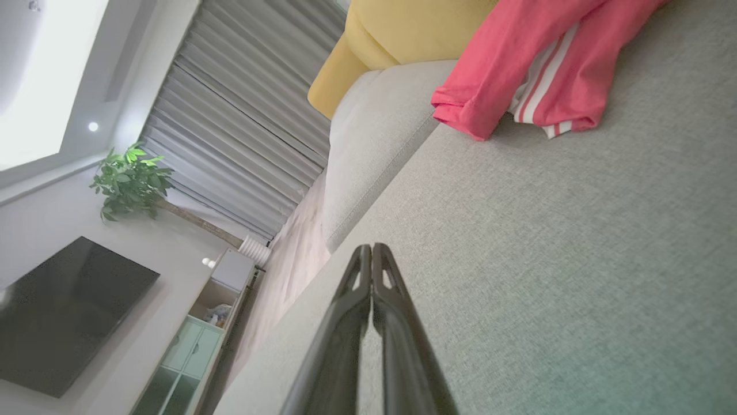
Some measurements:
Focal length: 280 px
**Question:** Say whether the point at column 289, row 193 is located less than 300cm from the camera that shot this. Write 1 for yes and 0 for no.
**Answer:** 0

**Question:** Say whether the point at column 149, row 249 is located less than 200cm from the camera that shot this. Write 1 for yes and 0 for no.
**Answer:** 0

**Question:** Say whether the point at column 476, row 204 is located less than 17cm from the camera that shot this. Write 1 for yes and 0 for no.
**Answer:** 0

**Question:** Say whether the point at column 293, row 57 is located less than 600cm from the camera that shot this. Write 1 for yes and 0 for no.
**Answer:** 1

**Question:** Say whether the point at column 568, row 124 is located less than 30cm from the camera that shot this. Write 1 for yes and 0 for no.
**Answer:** 1

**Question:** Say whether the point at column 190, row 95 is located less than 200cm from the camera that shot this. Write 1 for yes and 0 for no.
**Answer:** 0

